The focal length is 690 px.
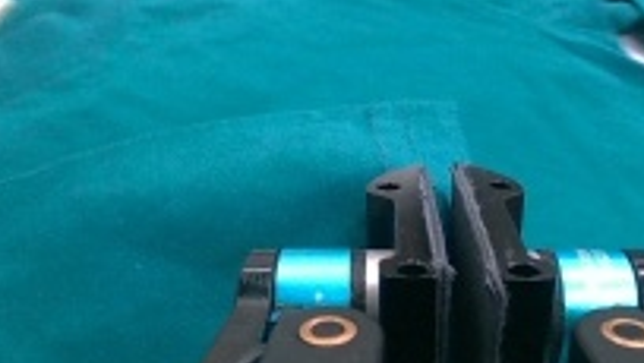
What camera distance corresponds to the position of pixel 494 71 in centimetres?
26.9

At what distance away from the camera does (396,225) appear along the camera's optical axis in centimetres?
10.0

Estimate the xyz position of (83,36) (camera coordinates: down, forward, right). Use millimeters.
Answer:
(-52, 257, -85)

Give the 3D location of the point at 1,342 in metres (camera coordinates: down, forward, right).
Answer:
(0.039, 0.169, -0.077)

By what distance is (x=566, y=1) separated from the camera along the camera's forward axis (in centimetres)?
30.4

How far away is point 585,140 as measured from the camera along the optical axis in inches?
9.61

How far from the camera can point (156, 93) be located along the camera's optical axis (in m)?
0.241

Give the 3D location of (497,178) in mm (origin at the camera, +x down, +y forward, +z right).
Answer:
(0, 120, 31)

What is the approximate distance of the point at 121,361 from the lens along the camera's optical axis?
0.549 feet

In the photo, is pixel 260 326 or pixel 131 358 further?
pixel 131 358

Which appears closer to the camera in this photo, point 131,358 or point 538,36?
point 131,358

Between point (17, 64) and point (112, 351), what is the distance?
120 millimetres

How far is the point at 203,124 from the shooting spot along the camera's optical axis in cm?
23.1

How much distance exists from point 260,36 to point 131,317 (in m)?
0.137

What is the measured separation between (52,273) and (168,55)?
0.104 m

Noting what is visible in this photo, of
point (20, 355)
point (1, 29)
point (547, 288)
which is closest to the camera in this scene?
point (547, 288)

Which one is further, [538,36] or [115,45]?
[538,36]

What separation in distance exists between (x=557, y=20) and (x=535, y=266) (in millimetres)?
237

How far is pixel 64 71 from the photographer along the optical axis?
9.59 inches

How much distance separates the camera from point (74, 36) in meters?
0.255

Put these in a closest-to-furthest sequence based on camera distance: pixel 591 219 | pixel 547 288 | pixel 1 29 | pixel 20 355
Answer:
pixel 547 288, pixel 20 355, pixel 591 219, pixel 1 29

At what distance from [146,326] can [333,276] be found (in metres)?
0.094

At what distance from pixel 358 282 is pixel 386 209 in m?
0.025
